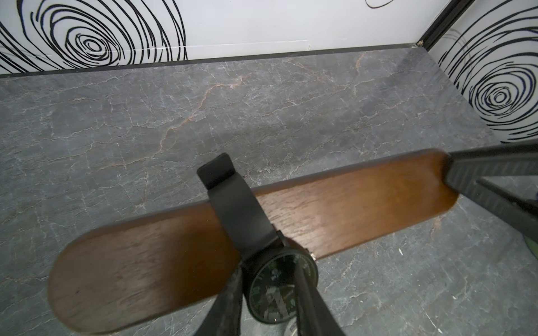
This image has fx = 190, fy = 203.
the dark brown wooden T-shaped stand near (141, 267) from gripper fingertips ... 6 centimeters
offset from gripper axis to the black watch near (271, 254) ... 0 centimeters to the right; 2 centimeters up
